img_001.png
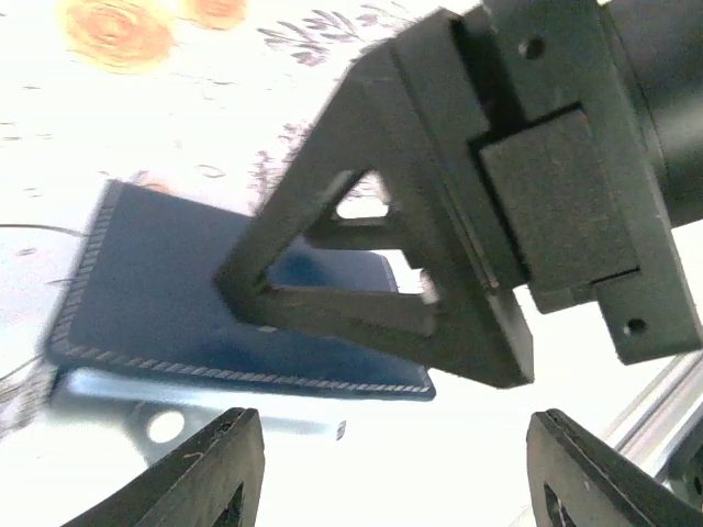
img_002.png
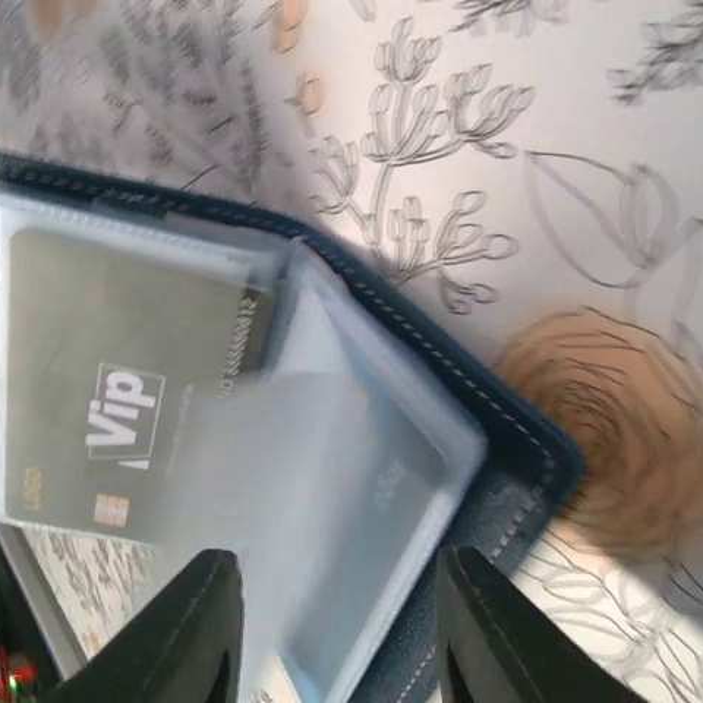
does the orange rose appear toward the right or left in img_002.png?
right
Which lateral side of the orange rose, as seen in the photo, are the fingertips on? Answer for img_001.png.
right
